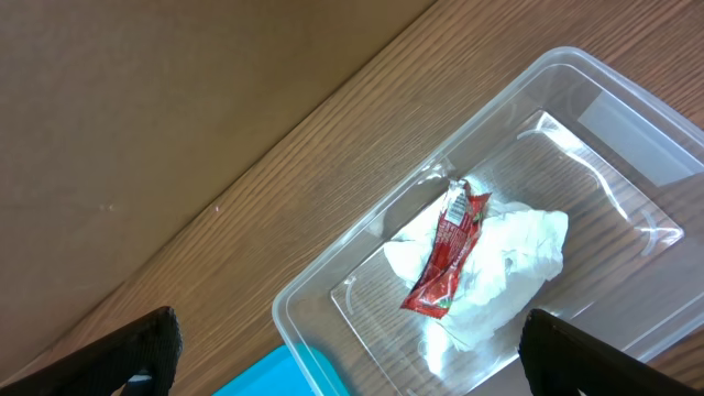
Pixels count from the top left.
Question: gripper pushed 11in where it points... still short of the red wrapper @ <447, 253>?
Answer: nope

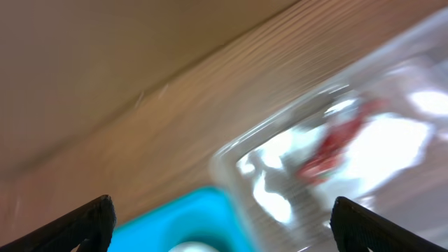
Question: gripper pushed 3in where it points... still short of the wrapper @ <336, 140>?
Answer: yep

